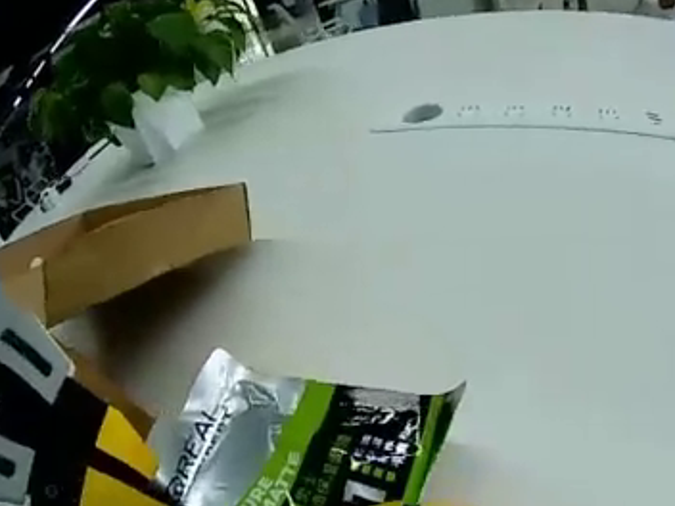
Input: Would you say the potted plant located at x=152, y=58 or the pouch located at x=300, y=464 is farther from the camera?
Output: I think the potted plant.
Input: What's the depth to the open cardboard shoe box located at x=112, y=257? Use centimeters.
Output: The open cardboard shoe box located at x=112, y=257 sits about 18.4 cm away.
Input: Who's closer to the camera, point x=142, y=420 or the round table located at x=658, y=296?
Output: It looks like the round table located at x=658, y=296 is nearer.
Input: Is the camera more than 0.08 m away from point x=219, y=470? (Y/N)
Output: Y
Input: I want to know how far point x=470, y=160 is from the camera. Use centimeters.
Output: It's 27.9 cm away.
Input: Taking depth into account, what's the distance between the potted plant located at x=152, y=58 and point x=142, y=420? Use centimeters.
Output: Roughly 50.8 cm.
